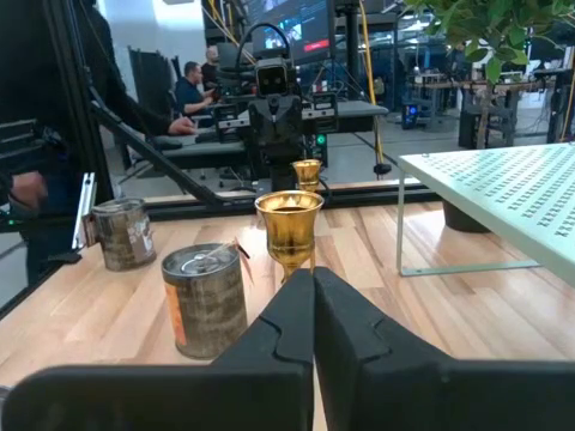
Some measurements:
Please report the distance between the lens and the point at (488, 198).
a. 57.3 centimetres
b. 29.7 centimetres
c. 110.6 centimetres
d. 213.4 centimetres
b.
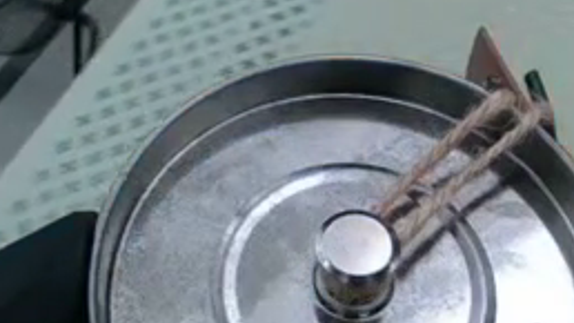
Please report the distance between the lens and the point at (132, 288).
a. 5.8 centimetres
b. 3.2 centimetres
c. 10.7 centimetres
c.
